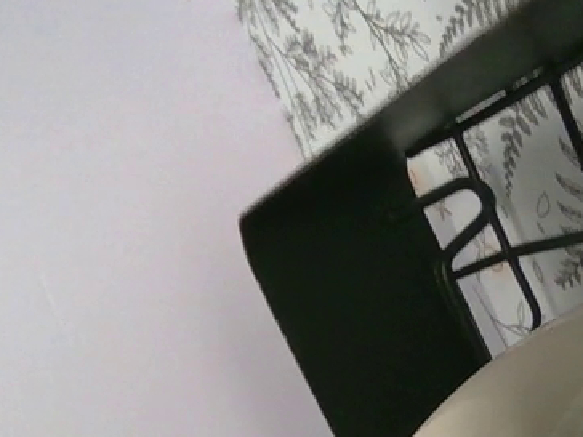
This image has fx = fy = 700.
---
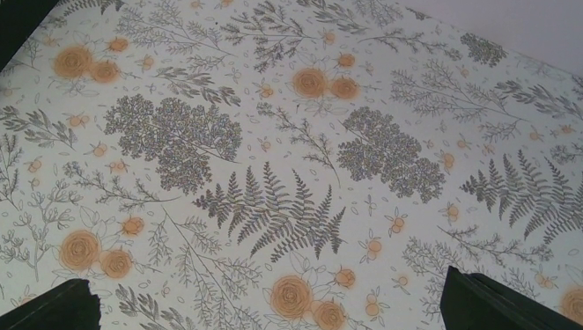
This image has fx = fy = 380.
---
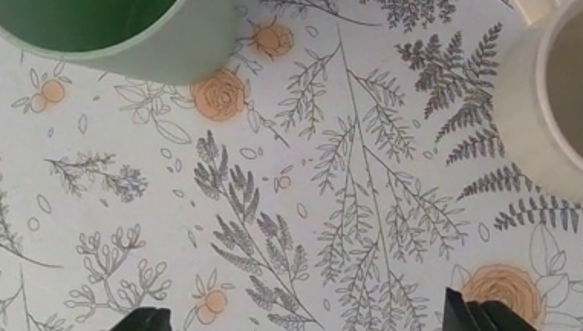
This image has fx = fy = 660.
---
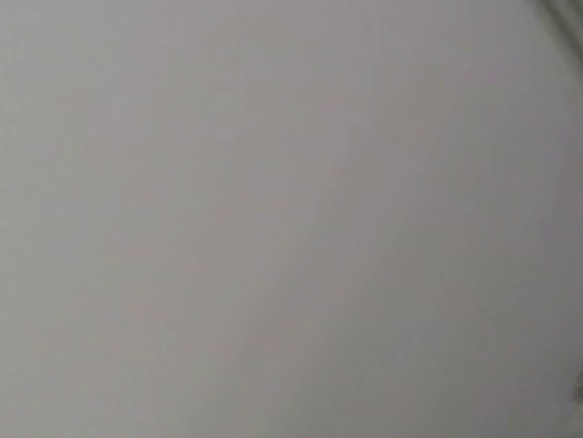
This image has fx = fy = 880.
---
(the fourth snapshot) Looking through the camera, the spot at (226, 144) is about 51.9 centimetres away.
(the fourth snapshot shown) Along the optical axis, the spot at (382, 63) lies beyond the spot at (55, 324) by 19.2 centimetres.
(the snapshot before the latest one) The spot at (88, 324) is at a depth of 34.0 centimetres.
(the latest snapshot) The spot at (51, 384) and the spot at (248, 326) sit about 12.4 centimetres from each other.
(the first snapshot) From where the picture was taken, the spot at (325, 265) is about 17.2 centimetres away.
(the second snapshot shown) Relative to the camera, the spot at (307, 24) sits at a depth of 47.3 centimetres.
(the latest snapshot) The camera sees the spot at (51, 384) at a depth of 42.1 centimetres.
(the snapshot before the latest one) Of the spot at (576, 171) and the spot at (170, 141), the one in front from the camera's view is the spot at (576, 171).
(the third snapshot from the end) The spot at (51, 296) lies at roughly 7.8 centimetres from the camera.
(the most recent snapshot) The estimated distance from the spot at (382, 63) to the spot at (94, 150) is 24.3 centimetres.
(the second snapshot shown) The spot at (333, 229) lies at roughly 39.4 centimetres from the camera.
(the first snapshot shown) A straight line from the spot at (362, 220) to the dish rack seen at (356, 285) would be 1.7 centimetres long.
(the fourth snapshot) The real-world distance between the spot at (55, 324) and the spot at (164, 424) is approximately 7.9 centimetres.
